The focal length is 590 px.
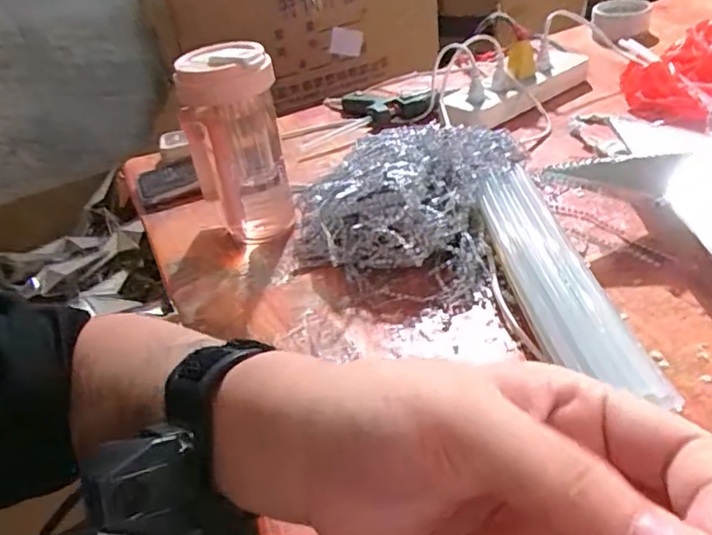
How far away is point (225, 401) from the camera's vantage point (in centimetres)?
22.3

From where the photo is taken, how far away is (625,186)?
0.50m

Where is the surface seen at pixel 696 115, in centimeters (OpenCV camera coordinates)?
(38.1, -17.0, 65.7)

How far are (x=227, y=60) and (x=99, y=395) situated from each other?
1.019 ft

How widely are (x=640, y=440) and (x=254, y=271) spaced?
0.42 m

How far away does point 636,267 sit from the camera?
1.551 ft

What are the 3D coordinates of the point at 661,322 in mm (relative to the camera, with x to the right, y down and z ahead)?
(218, 39, 420)

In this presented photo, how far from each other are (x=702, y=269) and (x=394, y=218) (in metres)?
0.24

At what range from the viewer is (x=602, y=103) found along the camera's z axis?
77.1 centimetres

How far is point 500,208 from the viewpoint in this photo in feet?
1.72

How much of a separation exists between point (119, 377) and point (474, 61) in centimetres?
65.9

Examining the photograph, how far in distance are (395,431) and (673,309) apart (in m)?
0.34

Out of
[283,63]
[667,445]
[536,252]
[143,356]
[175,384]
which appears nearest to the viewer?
[667,445]

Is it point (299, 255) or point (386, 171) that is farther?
point (299, 255)

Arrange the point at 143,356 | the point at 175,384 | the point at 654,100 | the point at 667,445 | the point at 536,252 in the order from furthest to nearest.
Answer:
the point at 654,100 > the point at 536,252 > the point at 143,356 > the point at 175,384 > the point at 667,445

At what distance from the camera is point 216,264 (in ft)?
1.86

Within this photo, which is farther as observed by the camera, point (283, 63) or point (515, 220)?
point (283, 63)

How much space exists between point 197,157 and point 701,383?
0.58 meters

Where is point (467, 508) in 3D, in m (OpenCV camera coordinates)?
(0.033, 0.070, 0.171)

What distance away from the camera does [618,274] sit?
1.550ft

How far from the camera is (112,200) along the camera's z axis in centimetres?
158.9

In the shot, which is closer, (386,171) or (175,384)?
(175,384)

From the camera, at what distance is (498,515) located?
167 millimetres
